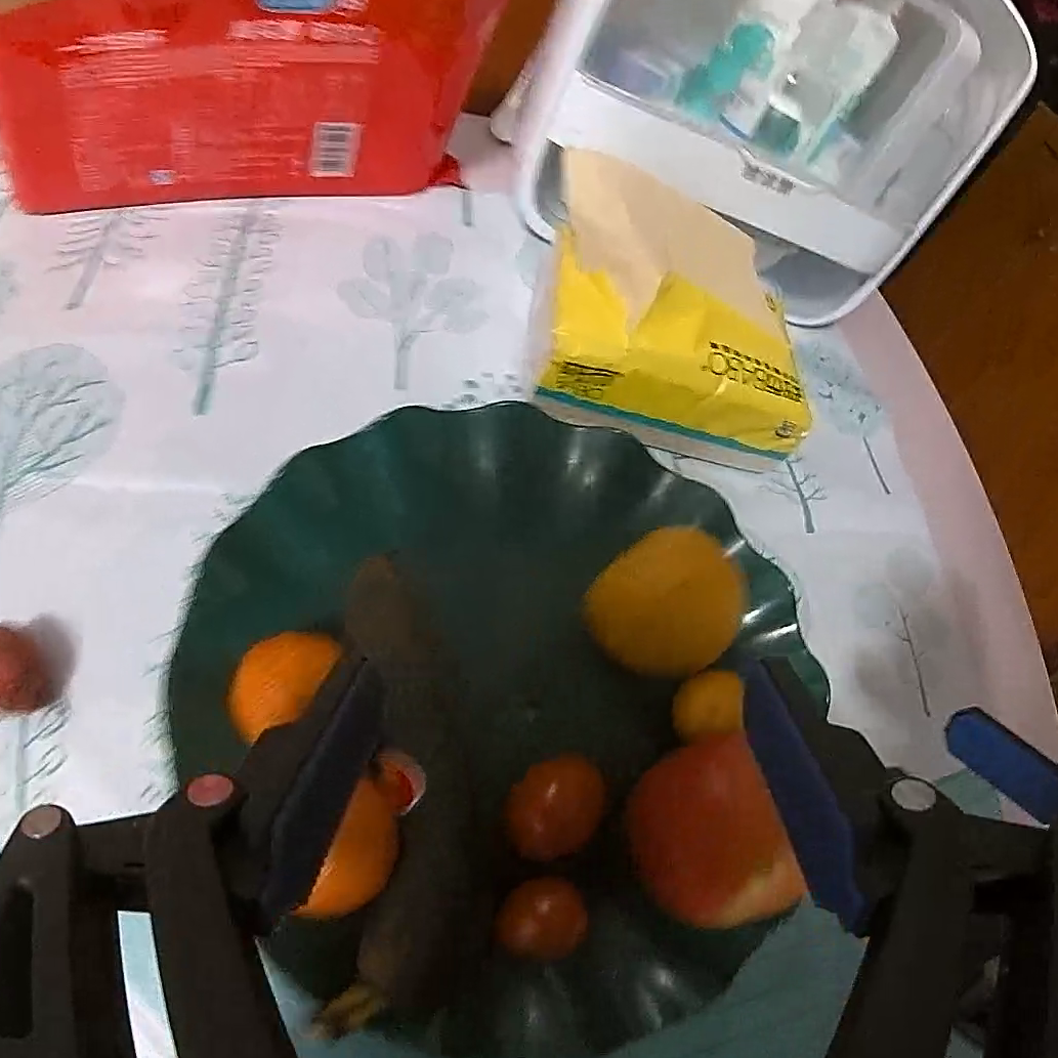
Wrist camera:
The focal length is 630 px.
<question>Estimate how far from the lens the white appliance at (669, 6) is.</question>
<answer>about 29.2 centimeters</answer>
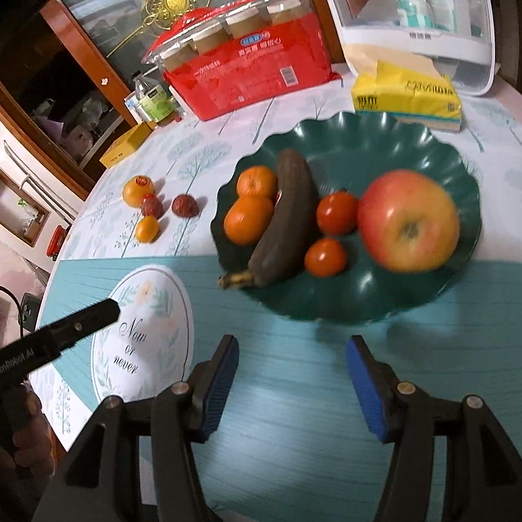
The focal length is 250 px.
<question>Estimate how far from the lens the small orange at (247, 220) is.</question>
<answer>about 18.4 centimeters</answer>
